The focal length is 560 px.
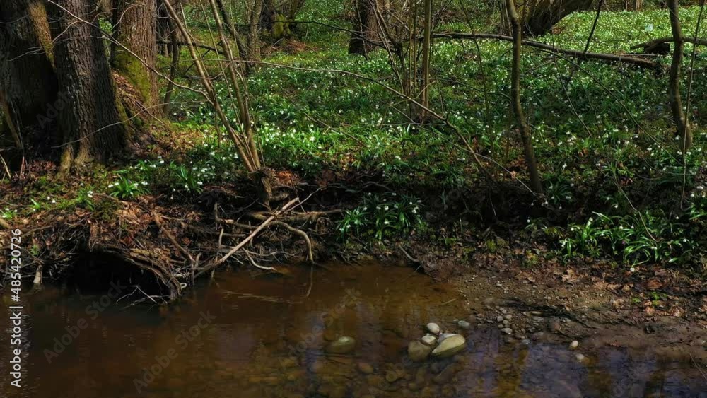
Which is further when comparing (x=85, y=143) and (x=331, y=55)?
(x=331, y=55)

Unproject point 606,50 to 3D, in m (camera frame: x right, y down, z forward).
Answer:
(5.05, -2.96, 11.05)

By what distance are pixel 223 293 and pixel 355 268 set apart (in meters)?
1.46

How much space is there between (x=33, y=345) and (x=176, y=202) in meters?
2.37

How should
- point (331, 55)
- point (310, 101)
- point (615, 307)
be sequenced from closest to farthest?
point (615, 307) → point (310, 101) → point (331, 55)

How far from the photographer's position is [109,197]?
653cm

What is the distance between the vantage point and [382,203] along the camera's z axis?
6.69 meters

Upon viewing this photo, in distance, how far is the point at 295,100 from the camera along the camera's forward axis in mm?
9461

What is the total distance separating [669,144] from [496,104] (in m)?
2.58

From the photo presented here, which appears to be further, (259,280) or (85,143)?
(85,143)

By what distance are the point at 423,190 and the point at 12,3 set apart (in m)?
5.81

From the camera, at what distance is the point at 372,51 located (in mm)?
13773

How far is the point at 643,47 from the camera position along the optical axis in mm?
10344

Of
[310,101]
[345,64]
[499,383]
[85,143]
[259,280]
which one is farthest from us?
[345,64]

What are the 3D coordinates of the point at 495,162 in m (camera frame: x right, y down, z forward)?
(1.55, -0.39, 6.02)

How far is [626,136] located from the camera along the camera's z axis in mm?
6801

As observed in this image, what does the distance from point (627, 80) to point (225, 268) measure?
6.69m

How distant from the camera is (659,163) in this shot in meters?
6.17

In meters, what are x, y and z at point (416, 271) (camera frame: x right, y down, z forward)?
(0.68, 0.79, 6.07)

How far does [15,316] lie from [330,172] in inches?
148

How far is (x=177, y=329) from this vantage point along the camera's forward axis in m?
5.16

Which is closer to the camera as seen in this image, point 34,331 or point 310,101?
point 34,331

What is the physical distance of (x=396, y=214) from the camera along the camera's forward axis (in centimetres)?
657
